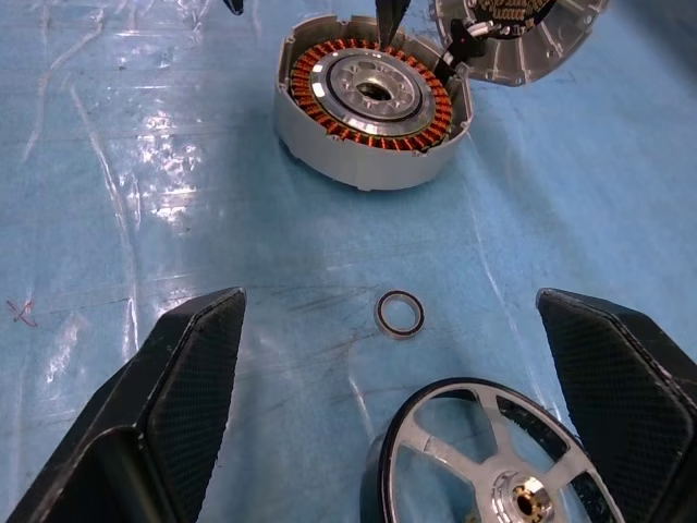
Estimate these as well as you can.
Straight-line distance, point column 175, row 464 to the spoked rotor at column 490, row 459: 0.096 metres.
The range from the camera to the spoked rotor at column 490, row 459 is 0.126 metres.
Depth comparison of point column 538, row 208 and point column 548, row 70: the farther is point column 538, row 208.
From the viewpoint of this photo, point column 175, row 464 is 0.066 metres away.
